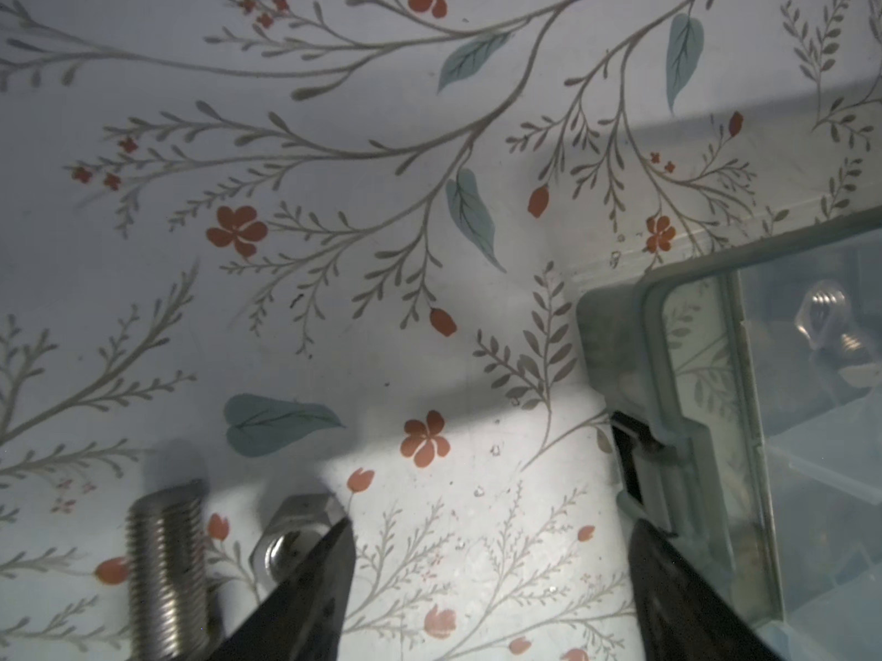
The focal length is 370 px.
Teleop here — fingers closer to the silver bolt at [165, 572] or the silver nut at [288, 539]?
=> The silver nut
